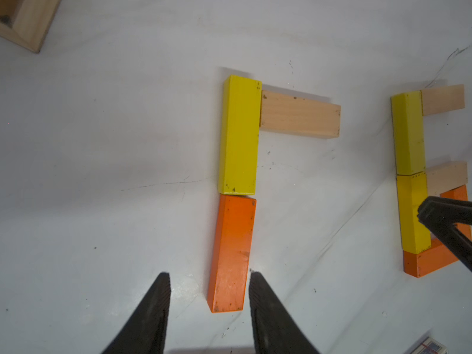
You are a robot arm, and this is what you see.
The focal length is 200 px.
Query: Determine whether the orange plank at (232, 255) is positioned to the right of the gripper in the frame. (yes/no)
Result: yes
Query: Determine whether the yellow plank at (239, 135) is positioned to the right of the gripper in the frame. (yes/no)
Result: yes
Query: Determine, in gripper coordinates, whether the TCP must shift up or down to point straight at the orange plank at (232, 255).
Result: down
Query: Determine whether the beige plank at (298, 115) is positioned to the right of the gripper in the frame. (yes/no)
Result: yes
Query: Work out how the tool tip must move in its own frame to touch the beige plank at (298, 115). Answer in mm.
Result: 78 mm right, then 51 mm up, then 117 mm forward
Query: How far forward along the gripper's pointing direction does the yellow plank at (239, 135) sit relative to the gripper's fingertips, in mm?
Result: 91 mm
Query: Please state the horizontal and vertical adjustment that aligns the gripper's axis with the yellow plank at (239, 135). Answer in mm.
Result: 23 mm right, then 41 mm up
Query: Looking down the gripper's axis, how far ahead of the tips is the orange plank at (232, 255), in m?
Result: 0.053 m
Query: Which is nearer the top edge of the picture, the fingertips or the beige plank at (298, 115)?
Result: the beige plank at (298, 115)
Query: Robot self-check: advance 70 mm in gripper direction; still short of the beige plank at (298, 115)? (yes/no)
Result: yes
